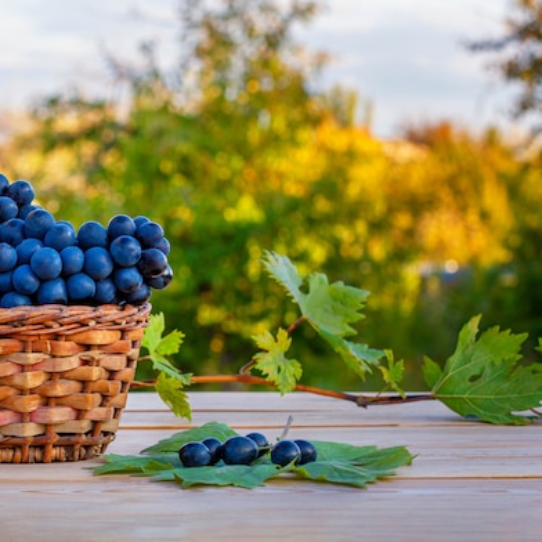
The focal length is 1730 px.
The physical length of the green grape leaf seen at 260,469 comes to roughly 17.1 centimeters.
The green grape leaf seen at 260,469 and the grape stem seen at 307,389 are 25.7 centimeters apart.
